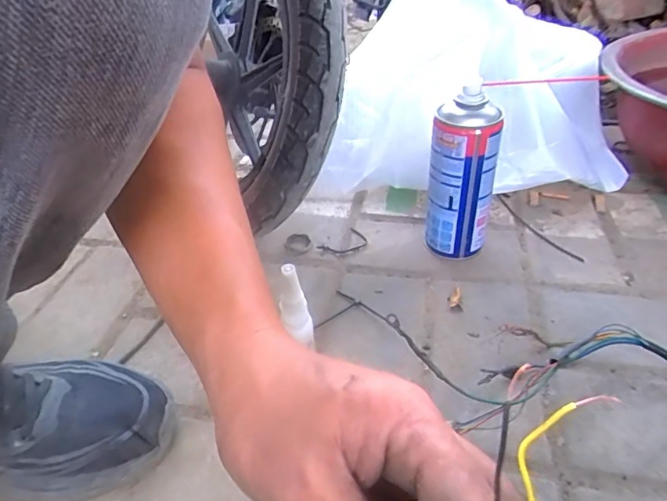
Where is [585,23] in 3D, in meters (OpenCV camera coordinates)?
(0.616, -0.555, 1.184)

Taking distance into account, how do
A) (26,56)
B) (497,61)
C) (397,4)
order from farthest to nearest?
(397,4) → (497,61) → (26,56)

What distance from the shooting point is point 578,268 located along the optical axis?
1.657ft

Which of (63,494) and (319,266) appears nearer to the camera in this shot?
(63,494)

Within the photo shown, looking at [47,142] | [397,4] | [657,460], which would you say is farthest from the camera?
[397,4]

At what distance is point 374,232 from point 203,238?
36.3 cm

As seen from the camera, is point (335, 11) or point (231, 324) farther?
point (335, 11)

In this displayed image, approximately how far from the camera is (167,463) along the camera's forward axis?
1.201ft

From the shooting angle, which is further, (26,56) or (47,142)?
(47,142)

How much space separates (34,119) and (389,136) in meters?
0.55

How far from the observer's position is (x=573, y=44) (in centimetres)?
68.5

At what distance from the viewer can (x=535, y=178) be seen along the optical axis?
59.0cm

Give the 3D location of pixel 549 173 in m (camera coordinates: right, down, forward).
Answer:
(0.259, -0.092, 0.582)

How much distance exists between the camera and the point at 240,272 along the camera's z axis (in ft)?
0.75

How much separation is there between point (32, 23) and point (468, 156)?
1.317 ft

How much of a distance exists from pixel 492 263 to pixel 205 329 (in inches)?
15.57

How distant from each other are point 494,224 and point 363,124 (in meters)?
0.21

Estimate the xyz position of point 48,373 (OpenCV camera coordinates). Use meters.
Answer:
(-0.217, 0.093, 0.370)

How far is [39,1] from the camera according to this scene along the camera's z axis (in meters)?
0.12

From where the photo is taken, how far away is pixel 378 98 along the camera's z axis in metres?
0.65

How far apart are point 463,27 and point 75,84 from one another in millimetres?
598

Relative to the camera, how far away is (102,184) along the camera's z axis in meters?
0.20

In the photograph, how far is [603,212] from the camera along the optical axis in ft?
1.90
